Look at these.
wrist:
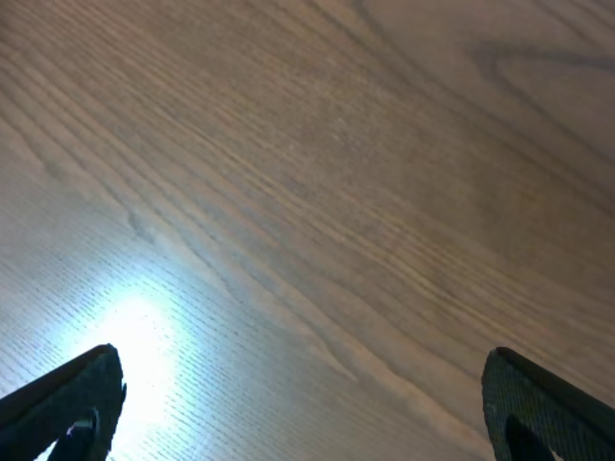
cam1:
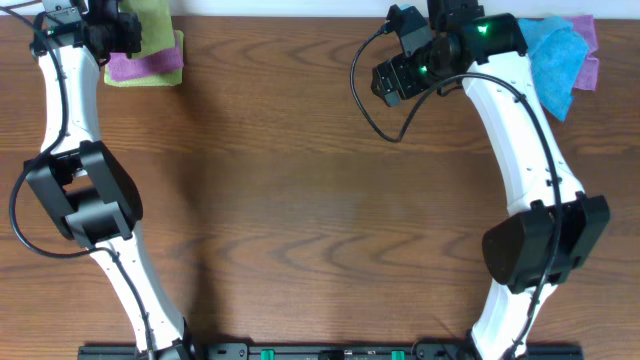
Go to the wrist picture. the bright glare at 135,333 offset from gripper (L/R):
12.4 centimetres left
